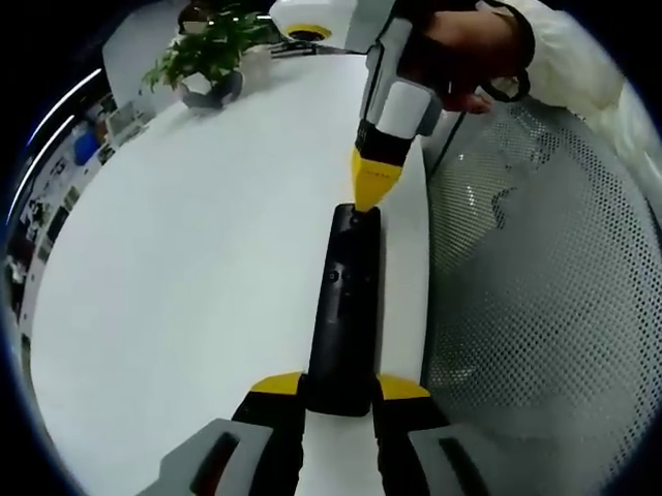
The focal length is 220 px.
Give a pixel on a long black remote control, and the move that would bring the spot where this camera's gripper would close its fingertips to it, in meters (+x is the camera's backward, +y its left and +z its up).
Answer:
[345, 310], offset (0.003, -0.005, 0.026)

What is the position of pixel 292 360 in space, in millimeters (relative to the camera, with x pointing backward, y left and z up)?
(-130, 32, -61)

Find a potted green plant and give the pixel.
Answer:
(212,57)

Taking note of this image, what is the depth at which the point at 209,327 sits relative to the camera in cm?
13.9

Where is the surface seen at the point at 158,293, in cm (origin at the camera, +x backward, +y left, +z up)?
(-15.1, 17.1, -2.6)

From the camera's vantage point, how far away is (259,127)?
285 mm

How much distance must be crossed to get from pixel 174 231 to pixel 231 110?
1.214 feet

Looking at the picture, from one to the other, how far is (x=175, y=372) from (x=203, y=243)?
11.9 cm

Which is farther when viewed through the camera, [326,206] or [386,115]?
[326,206]

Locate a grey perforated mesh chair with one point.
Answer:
(538,310)

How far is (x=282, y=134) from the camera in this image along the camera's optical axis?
10.43 inches

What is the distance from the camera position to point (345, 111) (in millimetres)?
304

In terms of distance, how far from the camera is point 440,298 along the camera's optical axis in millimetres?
154

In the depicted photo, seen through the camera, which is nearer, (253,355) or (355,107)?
(253,355)

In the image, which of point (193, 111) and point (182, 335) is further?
point (193, 111)

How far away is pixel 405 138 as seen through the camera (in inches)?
3.98

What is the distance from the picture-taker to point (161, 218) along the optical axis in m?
0.197

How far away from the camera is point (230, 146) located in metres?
0.262

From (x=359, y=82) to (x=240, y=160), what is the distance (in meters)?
0.429

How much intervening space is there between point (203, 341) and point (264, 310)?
0.186ft
